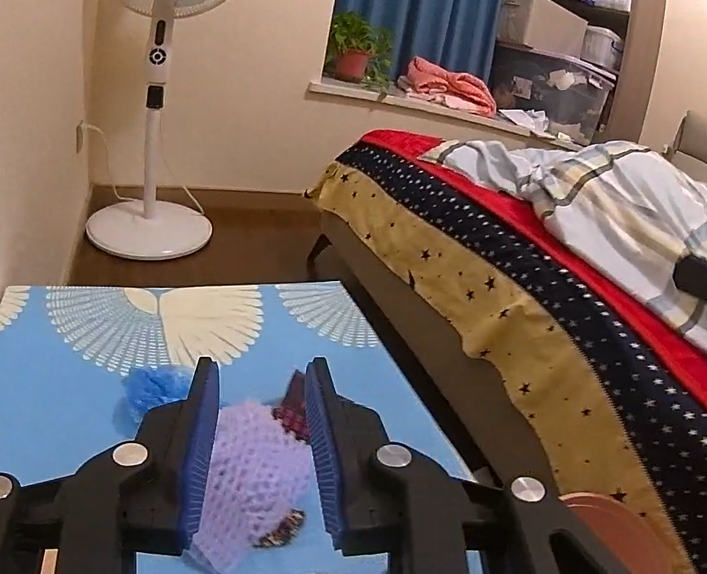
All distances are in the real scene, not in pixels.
What is the distance between pixel x=277, y=156 and pixel x=608, y=45, measured point to point? No need to be exact.
About 7 ft, straight-line.
Camera-to-pixel x=277, y=156 range? No need to be exact.
Approximately 5 ft.
Report the depth value at pixel x=596, y=136. No need to be exact.
About 8 ft.
Estimate the distance between the camera and pixel x=515, y=354. No need to be exact.
The depth is 2 ft.
